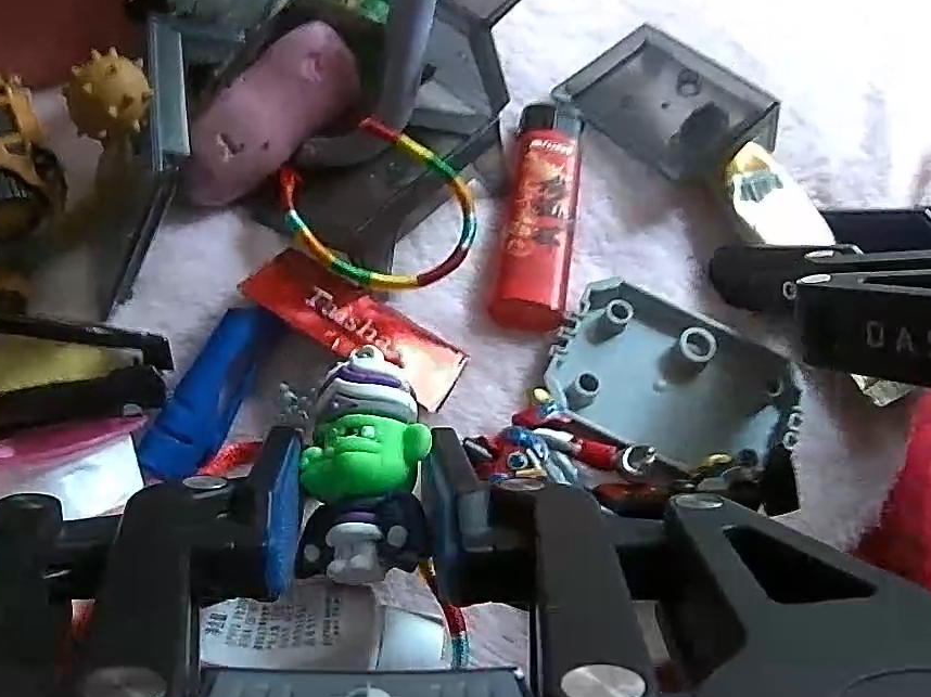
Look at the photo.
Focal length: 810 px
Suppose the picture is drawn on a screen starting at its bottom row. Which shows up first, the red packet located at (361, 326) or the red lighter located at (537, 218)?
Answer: the red packet
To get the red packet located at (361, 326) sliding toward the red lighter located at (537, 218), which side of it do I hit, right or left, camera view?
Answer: left
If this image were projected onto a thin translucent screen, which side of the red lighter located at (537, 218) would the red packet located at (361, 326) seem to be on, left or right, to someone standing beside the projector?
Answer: left
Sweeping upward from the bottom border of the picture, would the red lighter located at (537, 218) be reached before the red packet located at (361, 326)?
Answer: no
